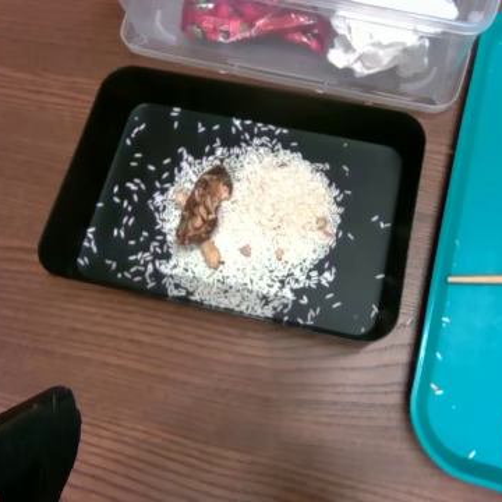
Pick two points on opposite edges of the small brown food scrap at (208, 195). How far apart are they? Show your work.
Real span: about 7.1 cm
Edges: (188, 244), (221, 166)
Span in the image = sqrt((221 - 188)^2 + (244 - 166)^2) = 85 px
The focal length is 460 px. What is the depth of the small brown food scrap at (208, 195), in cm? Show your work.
Distance from the camera = focal length * real span / span in the image = 460 * 7.1 / 85 = 38.4 cm
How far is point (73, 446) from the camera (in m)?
0.10
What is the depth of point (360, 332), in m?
0.35
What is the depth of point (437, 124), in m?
0.40
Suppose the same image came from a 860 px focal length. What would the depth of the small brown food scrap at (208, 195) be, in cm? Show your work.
Distance from the camera = focal length * real span / span in the image = 860 * 7.1 / 85 = 71.8 cm
